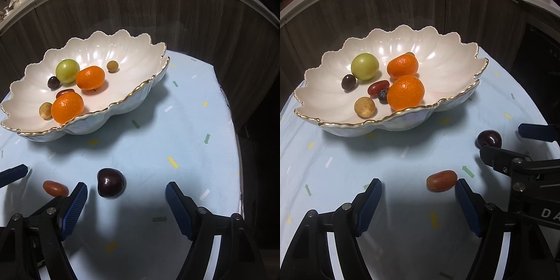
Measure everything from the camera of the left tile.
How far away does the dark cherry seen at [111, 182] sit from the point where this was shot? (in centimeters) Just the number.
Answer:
11.9
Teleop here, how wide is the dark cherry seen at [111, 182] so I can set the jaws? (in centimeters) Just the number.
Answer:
2.8
